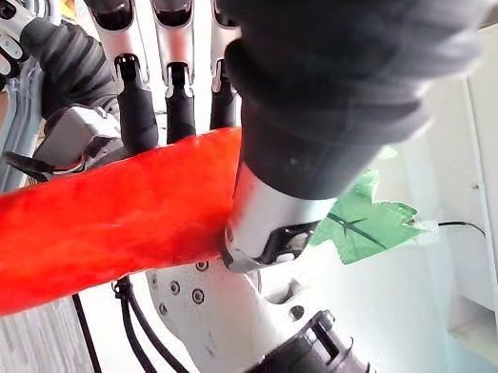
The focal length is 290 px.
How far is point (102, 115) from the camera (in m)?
0.16
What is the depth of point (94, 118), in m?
0.15
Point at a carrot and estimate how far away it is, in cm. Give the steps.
Location: (69, 229)
Opposite edges: (53, 179), (85, 287)
Size in pixels = √((85 − 53)² + (287 − 179)²) = 113 px
Real size ≈ 4.1 cm
Distance from the camera = focal length × real size ÷ size in pixels = 290 × 4.1 ÷ 113 = 10.5 cm
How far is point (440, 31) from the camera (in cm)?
4.4
